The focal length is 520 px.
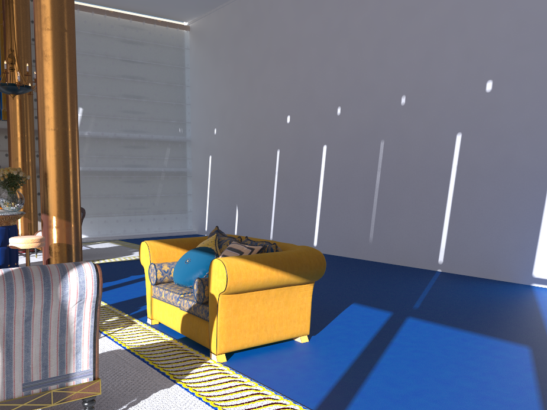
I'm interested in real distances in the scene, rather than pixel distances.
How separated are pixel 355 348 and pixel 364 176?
543 cm

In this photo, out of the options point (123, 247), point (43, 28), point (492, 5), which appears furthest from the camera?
point (123, 247)

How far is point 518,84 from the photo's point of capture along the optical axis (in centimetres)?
714

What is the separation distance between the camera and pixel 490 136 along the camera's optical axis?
7.48 meters

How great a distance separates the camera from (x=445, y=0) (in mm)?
8026

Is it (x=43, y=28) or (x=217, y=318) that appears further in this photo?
(x=43, y=28)

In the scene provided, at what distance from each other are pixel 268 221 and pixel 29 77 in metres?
5.80

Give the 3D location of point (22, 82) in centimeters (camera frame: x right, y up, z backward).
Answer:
(-506, 247, -1069)

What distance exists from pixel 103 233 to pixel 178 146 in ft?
10.3

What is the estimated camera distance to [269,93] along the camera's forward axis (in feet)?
38.5

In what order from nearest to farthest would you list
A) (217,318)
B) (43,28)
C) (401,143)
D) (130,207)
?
(217,318) < (43,28) < (401,143) < (130,207)

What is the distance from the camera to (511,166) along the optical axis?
285 inches

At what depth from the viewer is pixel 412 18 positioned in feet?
28.0

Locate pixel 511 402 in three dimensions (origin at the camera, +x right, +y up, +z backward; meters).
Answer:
(1.52, -1.26, -3.29)

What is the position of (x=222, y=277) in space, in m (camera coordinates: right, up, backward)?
(-0.39, -0.55, -3.94)

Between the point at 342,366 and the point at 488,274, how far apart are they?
4419 mm

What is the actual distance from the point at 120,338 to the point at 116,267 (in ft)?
14.3

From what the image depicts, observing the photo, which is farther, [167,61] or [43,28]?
[167,61]

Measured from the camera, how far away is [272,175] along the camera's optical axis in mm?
11724

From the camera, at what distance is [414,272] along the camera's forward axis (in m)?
8.19

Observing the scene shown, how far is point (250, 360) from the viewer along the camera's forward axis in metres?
4.14

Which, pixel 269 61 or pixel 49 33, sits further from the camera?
pixel 269 61

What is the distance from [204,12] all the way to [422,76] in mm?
7429
